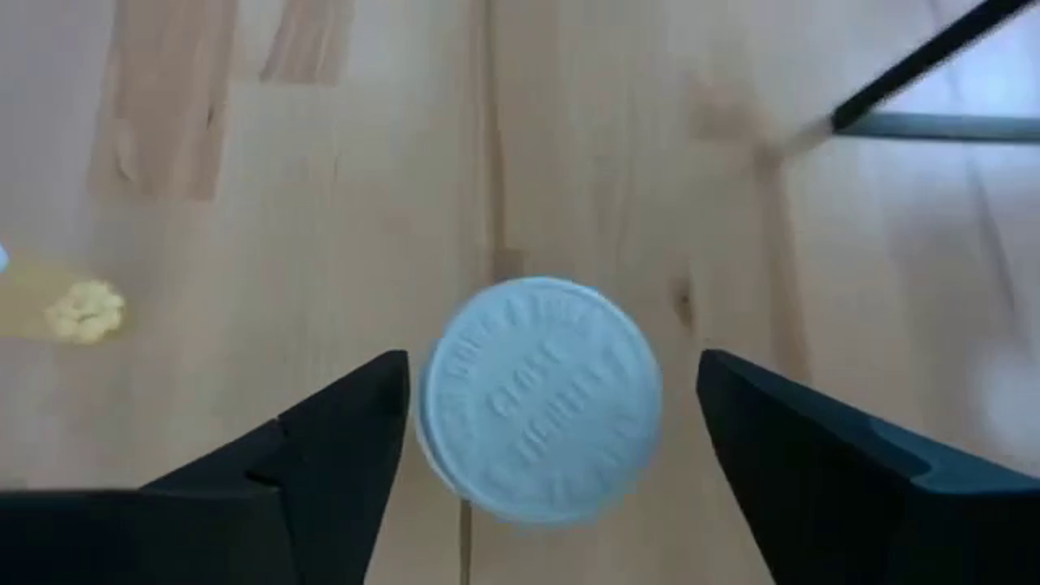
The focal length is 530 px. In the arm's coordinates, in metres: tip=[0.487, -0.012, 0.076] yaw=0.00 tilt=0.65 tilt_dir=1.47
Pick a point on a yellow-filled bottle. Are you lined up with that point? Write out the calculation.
Yellow-filled bottle: at (62, 306)
Where the gripper would land if lowered vertically: (567, 379)
Offset right in the image: about -0.156 m
Offset up in the image: about 0.030 m
Image right, in the arm's axes = (cos(yaw), sin(yaw)) = (cos(0.00), sin(0.00)) = (1.000, 0.000)
Image up, in the arm's axes = (-sin(yaw), cos(yaw)) = (0.000, 1.000)
Move = offset right * image right + offset up * image up = -0.156 * (1.000, 0.000) + 0.030 * (0.000, 1.000) = (-0.156, 0.030) m
Target = tip + move = (0.487, -0.012) + (-0.156, 0.030) = (0.331, 0.018) m
Length of the move = sqrt((-0.156)^2 + 0.030^2) = 0.159 m
Lined up (within 0.02 m)? 0.159 >= 0.02, so no
